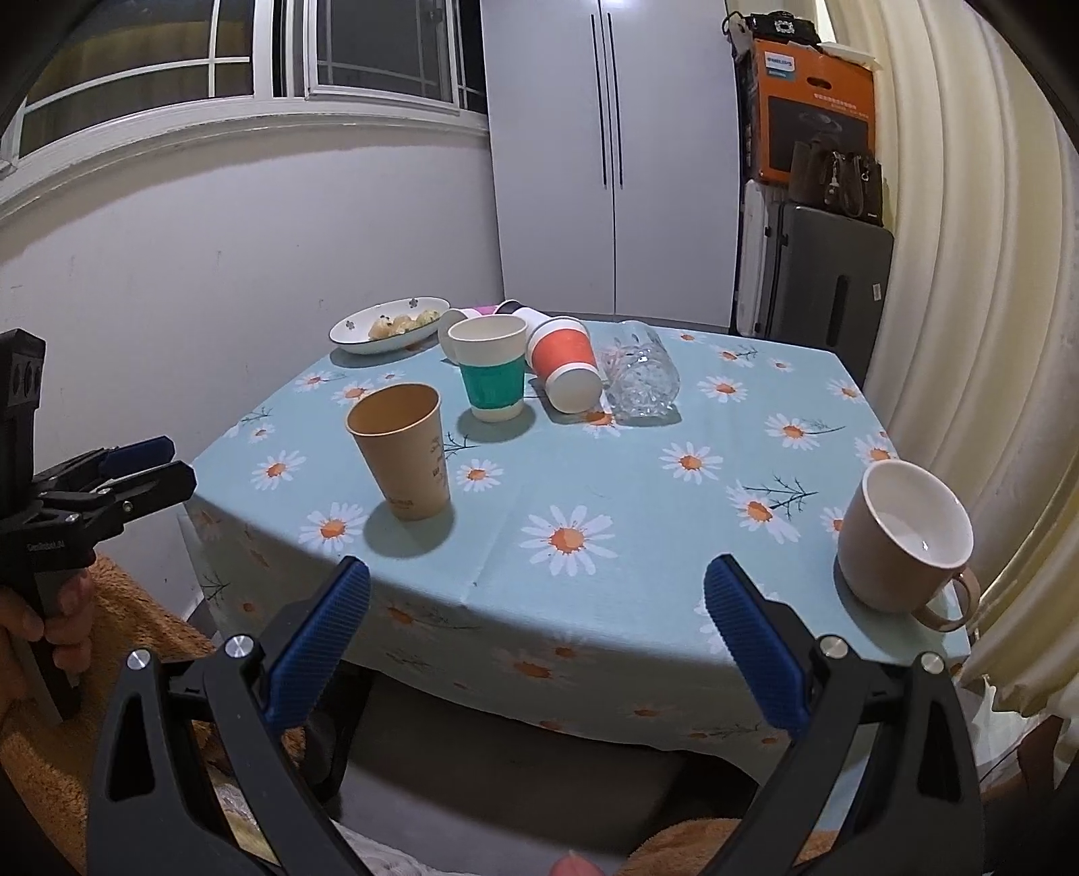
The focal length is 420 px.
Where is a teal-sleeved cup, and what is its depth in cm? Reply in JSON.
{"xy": [489, 345], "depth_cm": 35.7}
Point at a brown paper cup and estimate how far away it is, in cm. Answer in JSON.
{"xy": [406, 448], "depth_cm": 26.6}
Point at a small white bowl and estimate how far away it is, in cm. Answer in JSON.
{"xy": [357, 327], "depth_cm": 66.7}
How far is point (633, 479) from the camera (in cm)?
33.2
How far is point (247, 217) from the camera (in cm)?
60.2
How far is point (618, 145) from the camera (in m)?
1.272
